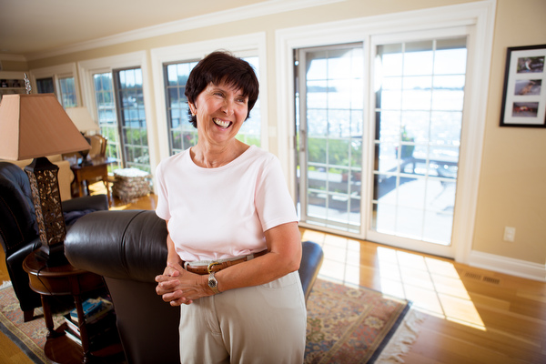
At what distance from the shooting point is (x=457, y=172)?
121 inches

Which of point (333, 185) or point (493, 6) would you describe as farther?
point (333, 185)

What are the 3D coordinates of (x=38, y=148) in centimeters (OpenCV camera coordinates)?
(-113, -16, 171)

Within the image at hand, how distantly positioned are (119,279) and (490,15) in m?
3.03

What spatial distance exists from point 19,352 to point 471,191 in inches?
135

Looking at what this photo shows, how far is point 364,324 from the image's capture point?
2.32 metres

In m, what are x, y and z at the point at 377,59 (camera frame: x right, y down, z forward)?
(0.97, -1.14, 3.28)

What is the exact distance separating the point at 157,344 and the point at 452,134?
278cm

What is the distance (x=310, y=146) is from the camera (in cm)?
394

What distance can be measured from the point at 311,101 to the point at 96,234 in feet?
9.47

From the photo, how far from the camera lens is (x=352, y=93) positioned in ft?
11.5

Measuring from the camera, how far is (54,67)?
691 centimetres

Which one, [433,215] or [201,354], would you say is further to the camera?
[433,215]

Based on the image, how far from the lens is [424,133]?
317 centimetres

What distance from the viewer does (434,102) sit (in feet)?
10.0

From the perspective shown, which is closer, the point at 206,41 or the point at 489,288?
the point at 489,288

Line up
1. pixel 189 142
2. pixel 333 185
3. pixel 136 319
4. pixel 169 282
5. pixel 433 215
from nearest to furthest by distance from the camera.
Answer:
pixel 169 282 → pixel 136 319 → pixel 433 215 → pixel 333 185 → pixel 189 142

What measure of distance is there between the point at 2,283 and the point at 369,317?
2982 mm

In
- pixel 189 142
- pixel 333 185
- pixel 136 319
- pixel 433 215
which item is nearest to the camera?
pixel 136 319

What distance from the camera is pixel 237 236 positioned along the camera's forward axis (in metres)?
1.06

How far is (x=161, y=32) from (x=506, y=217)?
4.61m

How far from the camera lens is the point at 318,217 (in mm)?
4086

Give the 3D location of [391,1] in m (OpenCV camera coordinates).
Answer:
(1.03, -1.56, 3.05)
